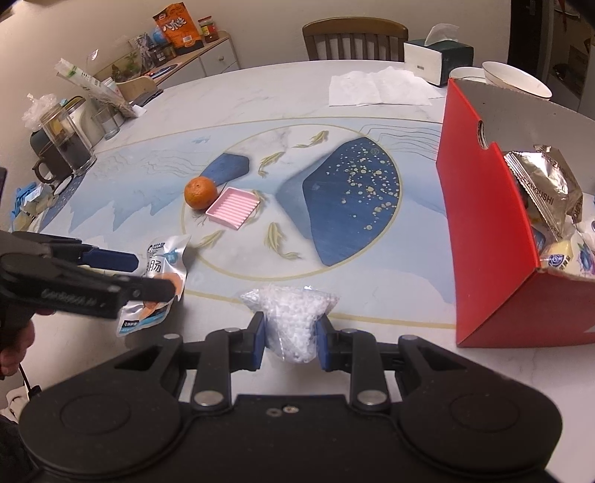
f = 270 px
viewer distance to the point at (118, 302): 0.141m
nearest pick (the point at (71, 158), the point at (171, 185)): the point at (171, 185)
camera depth of the point at (399, 132): 0.321m
distant one of the point at (402, 246), the point at (212, 56): the point at (212, 56)
depth at the point at (92, 324): 0.244m
estimated 3D distance, the point at (118, 302) to the point at (71, 158): 0.554m
